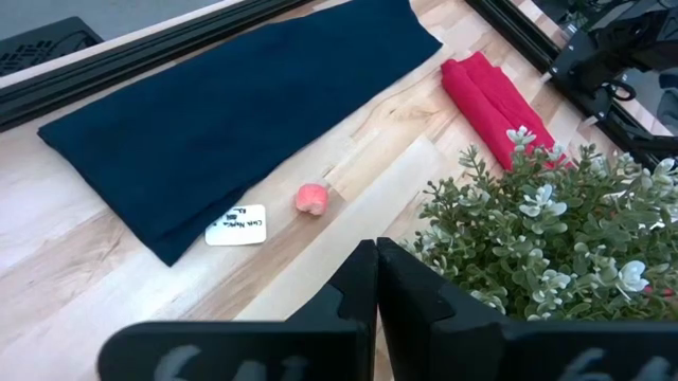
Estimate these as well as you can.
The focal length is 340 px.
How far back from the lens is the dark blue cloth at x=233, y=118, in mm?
332 millimeters
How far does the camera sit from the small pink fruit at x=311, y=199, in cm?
31.1 centimeters
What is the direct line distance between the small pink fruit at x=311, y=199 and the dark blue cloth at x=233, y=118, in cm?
11.3 centimeters
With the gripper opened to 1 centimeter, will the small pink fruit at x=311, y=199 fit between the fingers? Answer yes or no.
No
